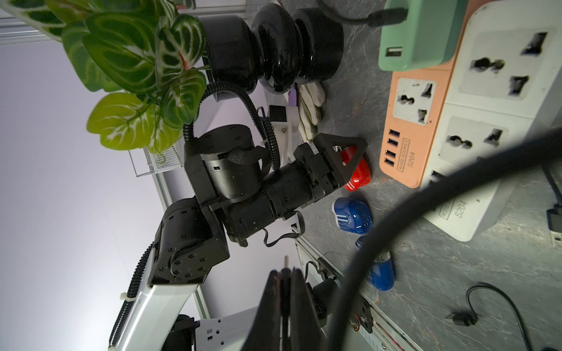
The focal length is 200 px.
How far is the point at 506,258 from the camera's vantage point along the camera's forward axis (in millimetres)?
166

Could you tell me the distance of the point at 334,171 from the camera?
0.747 feet

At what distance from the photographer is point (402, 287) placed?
291mm

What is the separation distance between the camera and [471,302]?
20.3 centimetres

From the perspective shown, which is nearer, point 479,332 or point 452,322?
point 479,332

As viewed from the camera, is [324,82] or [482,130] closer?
[482,130]

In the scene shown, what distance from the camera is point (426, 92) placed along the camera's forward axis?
164 mm

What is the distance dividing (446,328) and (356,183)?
0.632ft

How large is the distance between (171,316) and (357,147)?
292mm

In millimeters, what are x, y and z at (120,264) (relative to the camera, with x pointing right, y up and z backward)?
(-497, -268, -602)

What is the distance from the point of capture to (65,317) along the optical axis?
571 millimetres

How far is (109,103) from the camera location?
137 mm

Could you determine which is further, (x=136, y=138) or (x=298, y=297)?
(x=136, y=138)

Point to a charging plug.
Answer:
[285, 263]

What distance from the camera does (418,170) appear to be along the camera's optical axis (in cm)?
18.4

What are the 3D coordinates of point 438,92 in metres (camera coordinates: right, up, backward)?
(0.120, 0.056, -0.152)

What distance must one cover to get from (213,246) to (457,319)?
27.1cm

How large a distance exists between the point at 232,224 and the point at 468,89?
21.6 cm
